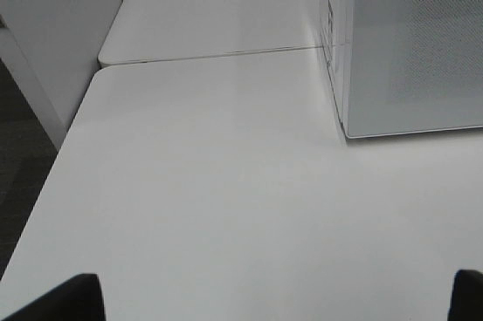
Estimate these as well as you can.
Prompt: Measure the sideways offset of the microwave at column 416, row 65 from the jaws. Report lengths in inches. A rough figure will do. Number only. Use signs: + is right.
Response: 6

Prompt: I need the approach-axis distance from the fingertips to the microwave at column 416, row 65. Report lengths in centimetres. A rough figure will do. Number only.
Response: 36

